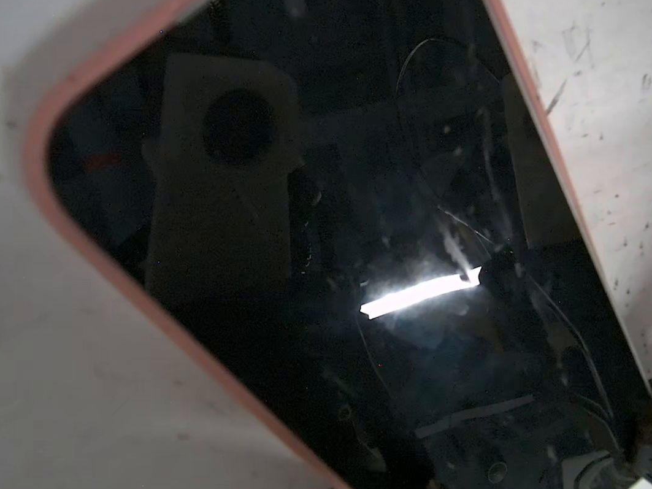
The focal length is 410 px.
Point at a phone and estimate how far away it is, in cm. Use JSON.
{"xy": [368, 68], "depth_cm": 7.1}
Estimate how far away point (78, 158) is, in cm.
6.1
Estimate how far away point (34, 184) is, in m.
0.06
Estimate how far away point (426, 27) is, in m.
0.07
